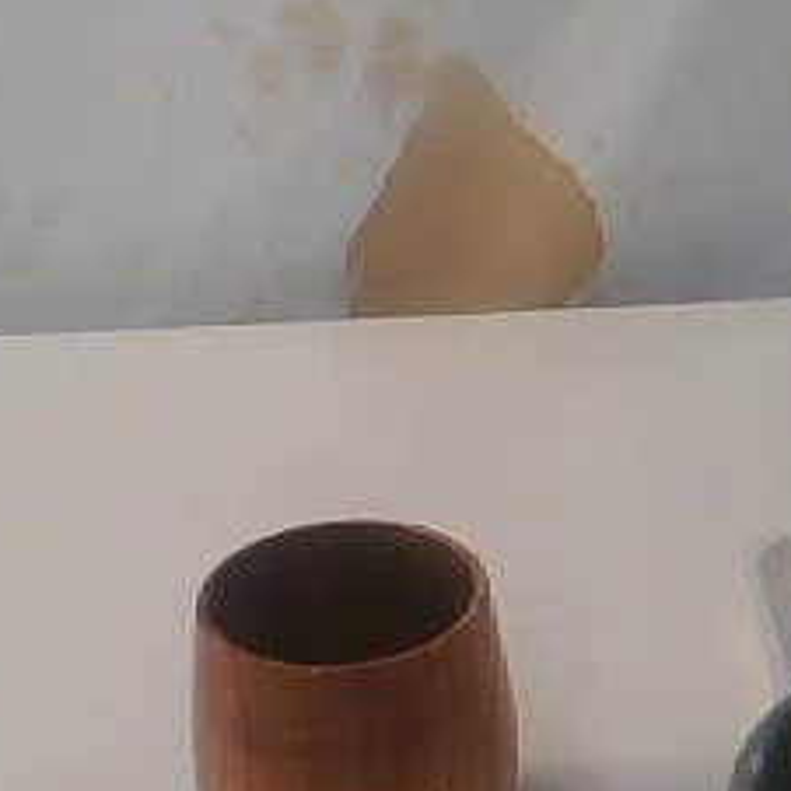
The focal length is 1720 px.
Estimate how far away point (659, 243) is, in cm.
73.1
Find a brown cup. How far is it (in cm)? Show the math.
Position in the image: (351, 691)
Endpoints: (199, 737), (507, 673)
Span in the image = √((507 − 199)² + (737 − 673)²) = 315 px
Real span ≈ 6.9 cm
Depth = focal length × real span ÷ span in the image = 1720 × 6.9 ÷ 315 = 37.7 cm
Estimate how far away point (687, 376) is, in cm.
65.4
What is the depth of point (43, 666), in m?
0.506
